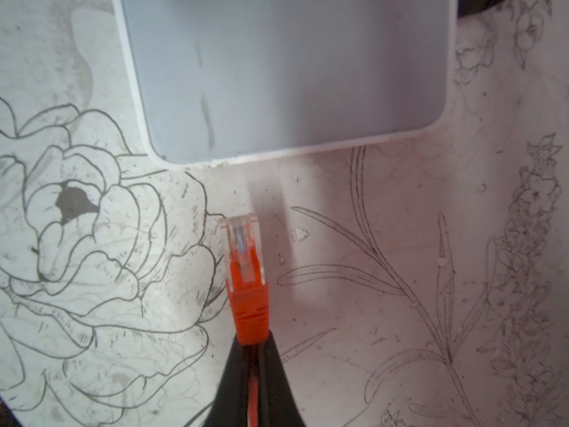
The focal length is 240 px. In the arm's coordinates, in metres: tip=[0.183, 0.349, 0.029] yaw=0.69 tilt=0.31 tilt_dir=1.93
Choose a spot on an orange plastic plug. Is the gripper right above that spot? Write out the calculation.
Orange plastic plug: pixel (246, 285)
Where the gripper would land: (243, 313)
Offset right in the image ≈ -0.001 m
Offset up in the image ≈ 0.030 m
Image right, in the arm's axes = (cos(yaw), sin(yaw)) = (cos(0.69), sin(0.69)) = (0.771, 0.637)
Image up, in the arm's axes = (-sin(yaw), cos(yaw)) = (-0.637, 0.771)
Move = offset right × image right + offset up × image up = -0.001 × (0.771, 0.637) + 0.030 × (-0.637, 0.771) = (-0.020, 0.022) m
Target = tip + move = (0.183, 0.349) + (-0.020, 0.022) = (0.163, 0.371) m
Length of the move = √((-0.020)² + 0.022²) = 0.030 m
Lined up (within 0.02 m)? 0.030 ≥ 0.02, so no
